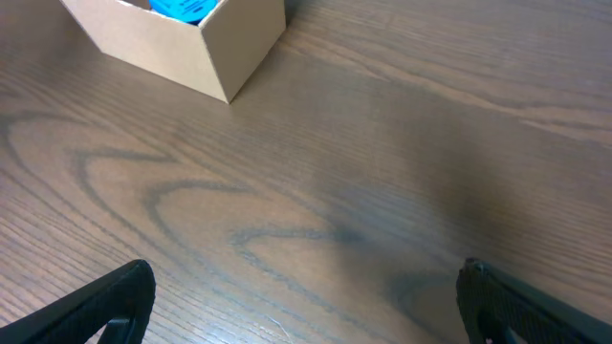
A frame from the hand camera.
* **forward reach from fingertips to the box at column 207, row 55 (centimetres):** 22
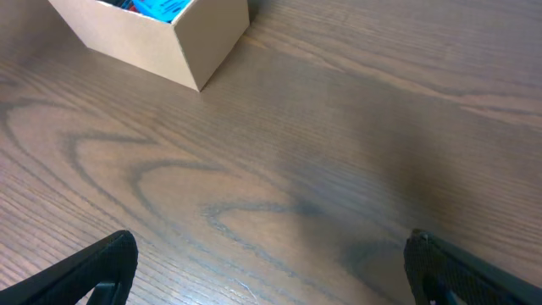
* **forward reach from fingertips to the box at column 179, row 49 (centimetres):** 22
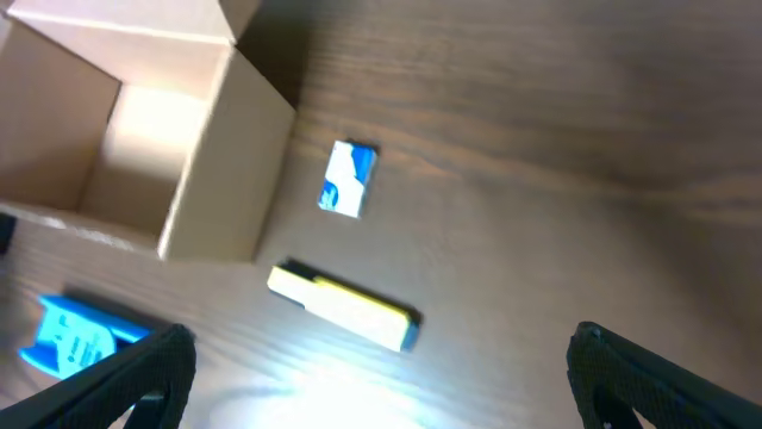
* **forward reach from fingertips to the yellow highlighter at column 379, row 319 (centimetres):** 15
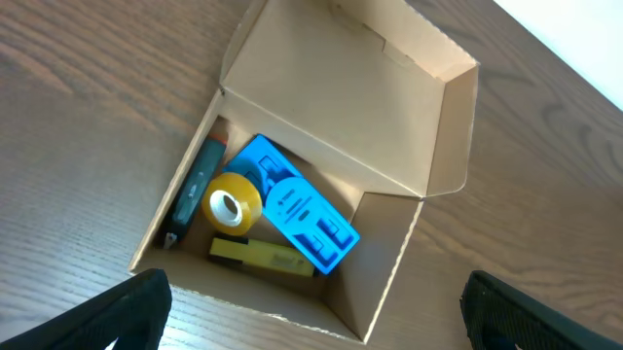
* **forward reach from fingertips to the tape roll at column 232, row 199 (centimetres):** 17
